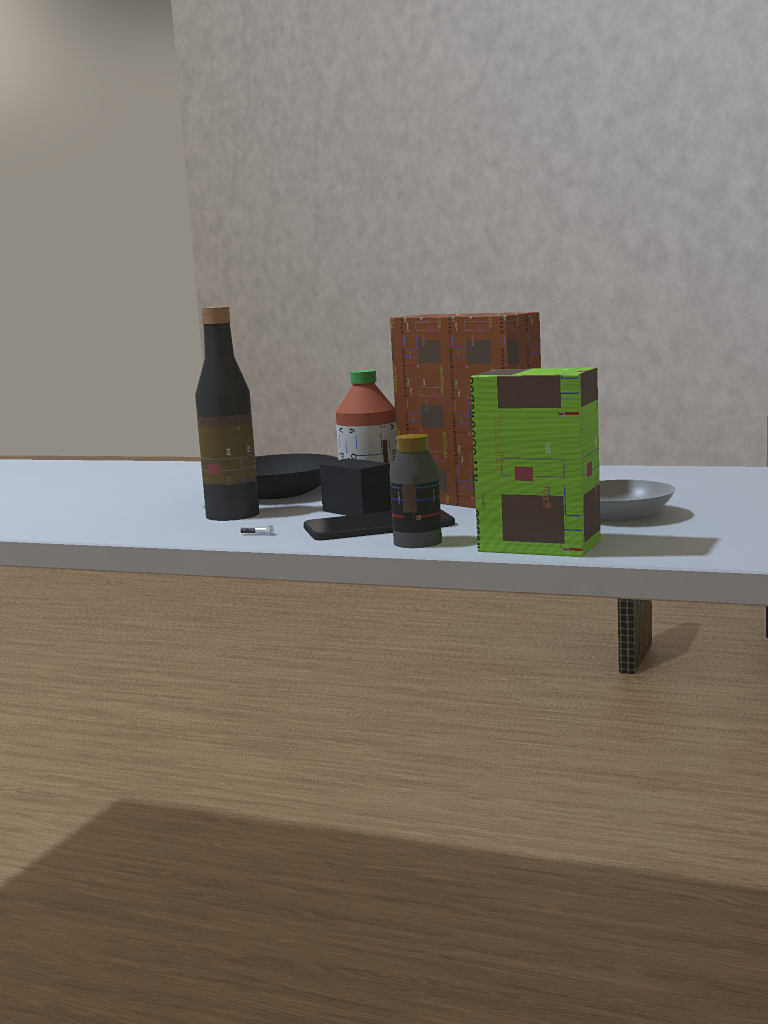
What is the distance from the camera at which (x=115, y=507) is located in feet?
4.669

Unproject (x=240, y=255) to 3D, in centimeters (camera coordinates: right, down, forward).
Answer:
(-71.8, -128.3, 593.8)

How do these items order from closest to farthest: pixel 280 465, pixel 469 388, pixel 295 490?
pixel 469 388, pixel 295 490, pixel 280 465

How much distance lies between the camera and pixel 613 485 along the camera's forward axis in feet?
4.145

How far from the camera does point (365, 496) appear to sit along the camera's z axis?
127.4cm

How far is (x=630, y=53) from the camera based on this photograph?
4.054 metres

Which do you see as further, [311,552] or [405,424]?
[405,424]

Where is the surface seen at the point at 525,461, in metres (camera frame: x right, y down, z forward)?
(0.127, -0.045, 1.062)

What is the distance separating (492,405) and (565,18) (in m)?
3.616

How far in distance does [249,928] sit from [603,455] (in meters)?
2.961

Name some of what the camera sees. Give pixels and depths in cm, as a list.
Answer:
- bowl [629, 492]: 125.6 cm
- box [355, 486]: 127.6 cm

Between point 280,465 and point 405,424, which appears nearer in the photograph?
point 405,424

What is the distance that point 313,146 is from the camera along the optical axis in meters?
5.375

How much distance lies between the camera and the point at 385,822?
2.116 metres

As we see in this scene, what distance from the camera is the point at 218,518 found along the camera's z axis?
130.9 centimetres

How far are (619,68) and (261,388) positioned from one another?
2550 mm

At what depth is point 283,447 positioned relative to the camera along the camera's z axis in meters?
5.950

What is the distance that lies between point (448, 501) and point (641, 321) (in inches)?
121.37
